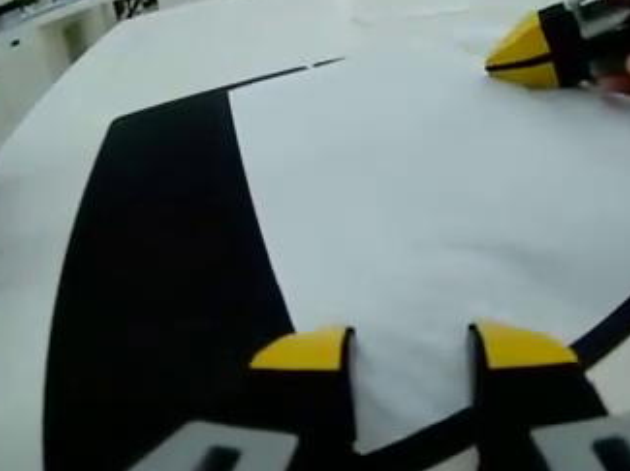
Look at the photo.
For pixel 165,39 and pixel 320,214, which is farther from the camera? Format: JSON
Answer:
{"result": "pixel 165,39"}
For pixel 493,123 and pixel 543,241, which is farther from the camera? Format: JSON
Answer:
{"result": "pixel 493,123"}
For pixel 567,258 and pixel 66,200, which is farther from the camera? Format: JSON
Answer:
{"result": "pixel 66,200"}
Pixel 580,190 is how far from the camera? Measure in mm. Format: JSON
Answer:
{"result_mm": 152}
